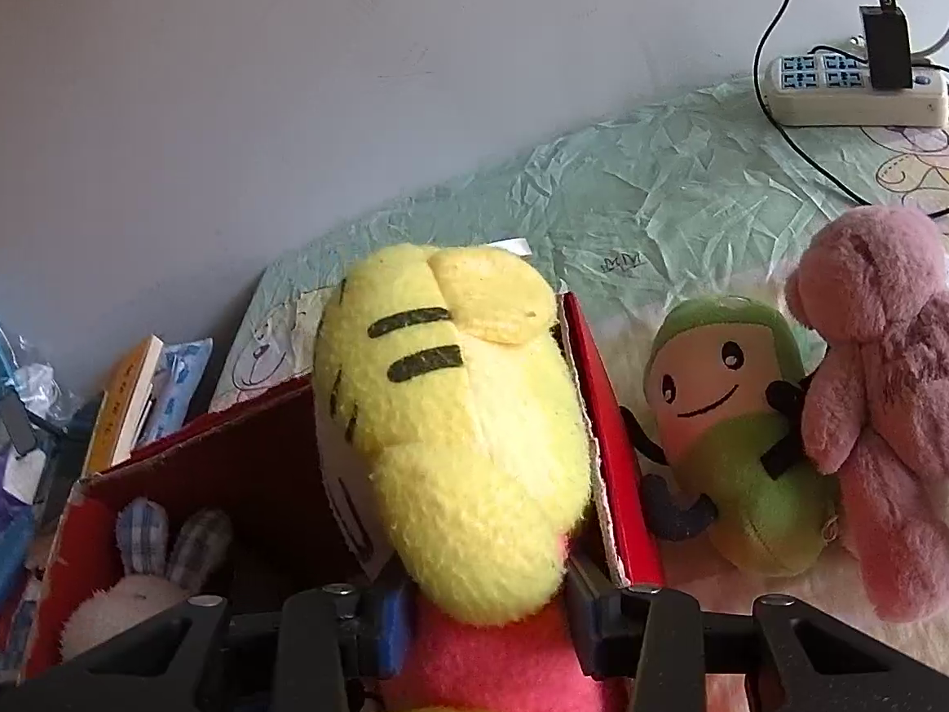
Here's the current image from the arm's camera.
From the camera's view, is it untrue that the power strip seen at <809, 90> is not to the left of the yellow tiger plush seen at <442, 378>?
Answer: no
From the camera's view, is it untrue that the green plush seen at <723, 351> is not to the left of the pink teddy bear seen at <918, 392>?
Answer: yes
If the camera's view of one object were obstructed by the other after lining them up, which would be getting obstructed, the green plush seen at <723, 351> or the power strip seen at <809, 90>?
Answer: the power strip
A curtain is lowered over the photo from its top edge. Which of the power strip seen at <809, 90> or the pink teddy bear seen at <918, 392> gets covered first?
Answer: the power strip
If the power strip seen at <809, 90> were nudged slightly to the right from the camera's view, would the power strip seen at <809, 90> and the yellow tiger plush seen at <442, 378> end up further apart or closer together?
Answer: further apart
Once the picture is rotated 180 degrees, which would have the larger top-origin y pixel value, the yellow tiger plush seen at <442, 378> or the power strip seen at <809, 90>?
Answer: the power strip
